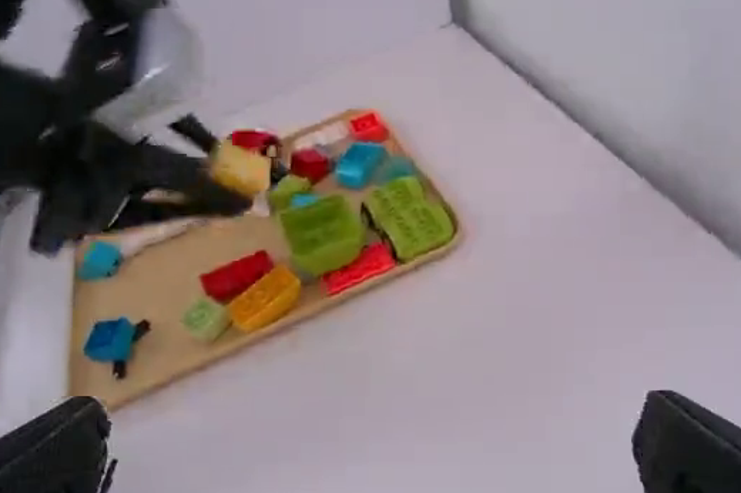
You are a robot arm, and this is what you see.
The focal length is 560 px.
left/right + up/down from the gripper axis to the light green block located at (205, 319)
Left: 14.4 cm and down: 21.4 cm
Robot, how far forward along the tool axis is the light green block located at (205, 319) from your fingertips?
~32.4 cm
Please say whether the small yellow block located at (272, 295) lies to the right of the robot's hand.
No
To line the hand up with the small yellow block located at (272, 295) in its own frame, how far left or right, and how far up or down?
Left: 8.8 cm and down: 19.9 cm
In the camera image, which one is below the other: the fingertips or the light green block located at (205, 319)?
The fingertips
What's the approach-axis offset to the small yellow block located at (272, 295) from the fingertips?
~34.0 cm
